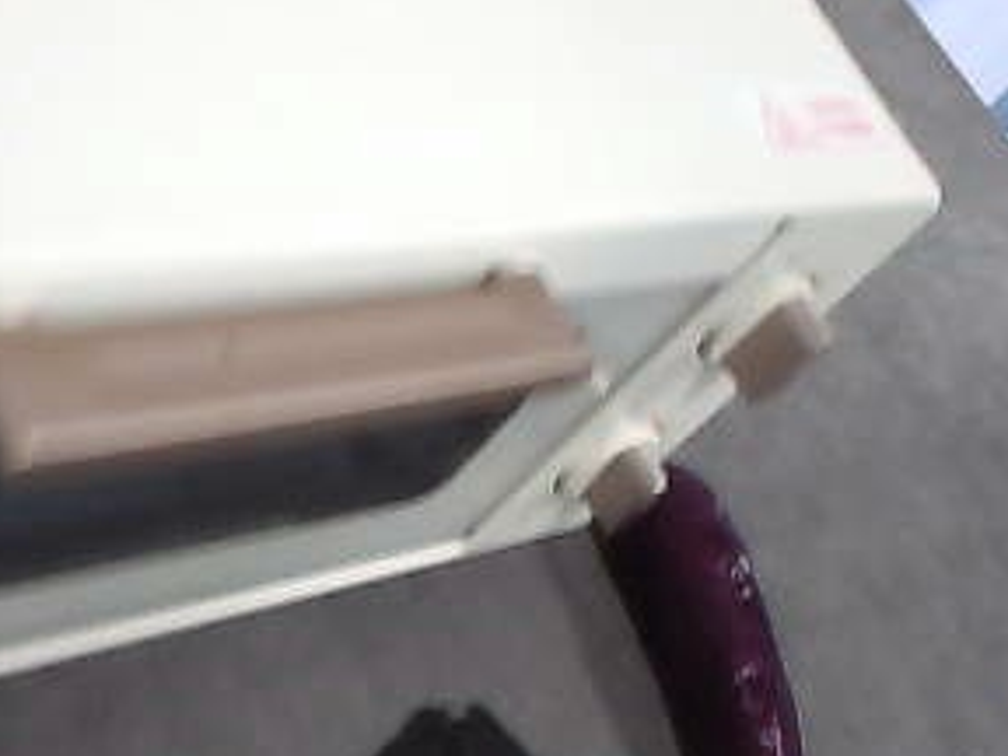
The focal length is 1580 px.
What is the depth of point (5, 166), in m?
0.273
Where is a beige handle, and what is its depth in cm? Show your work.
Position in the image: (194, 383)
Edges: (259, 313), (270, 435)
Span in pixels = √((270 − 259)² + (435 − 313)²) = 122 px
Actual span ≈ 2.4 cm
Depth = focal length × actual span / span in pixels = 1580 × 2.4 / 122 = 31.1 cm
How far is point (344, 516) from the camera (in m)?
0.445
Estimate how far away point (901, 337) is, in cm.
77.2
